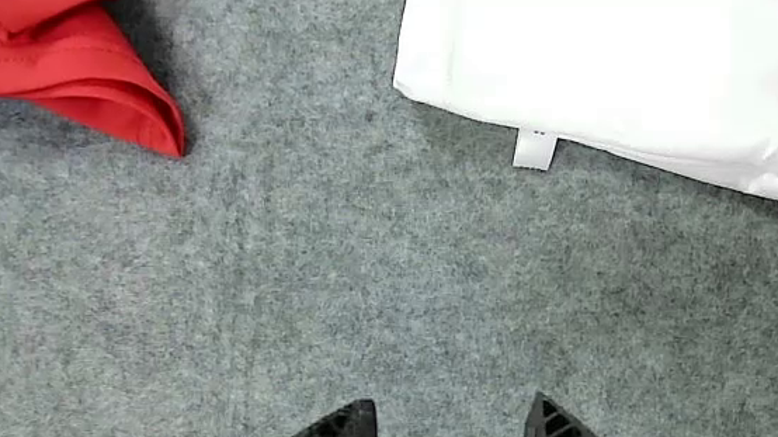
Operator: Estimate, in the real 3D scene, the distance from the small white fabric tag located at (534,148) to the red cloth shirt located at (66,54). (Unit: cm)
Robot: Just about 17.1 centimeters.
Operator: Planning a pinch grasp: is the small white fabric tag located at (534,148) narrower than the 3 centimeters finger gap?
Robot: yes
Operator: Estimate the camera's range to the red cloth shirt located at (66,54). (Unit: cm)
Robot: 22.4 centimeters.
